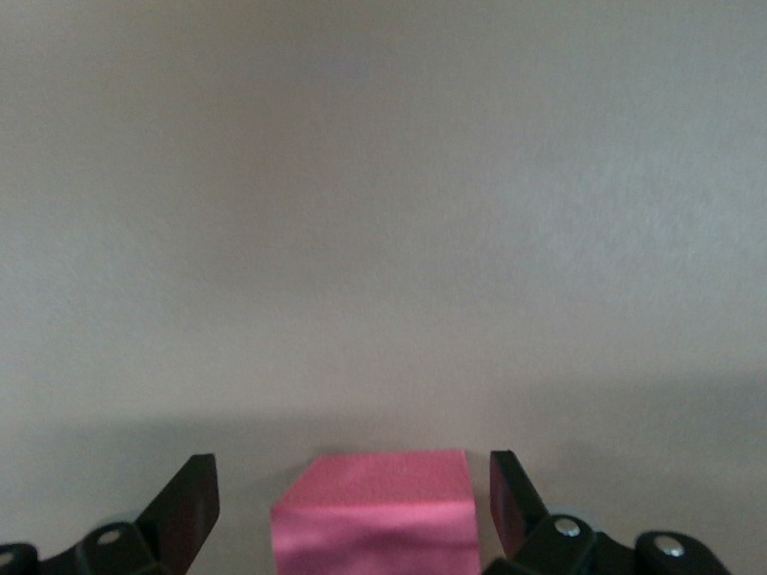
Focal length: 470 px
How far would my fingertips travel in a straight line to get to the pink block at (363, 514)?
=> 3.0 centimetres.
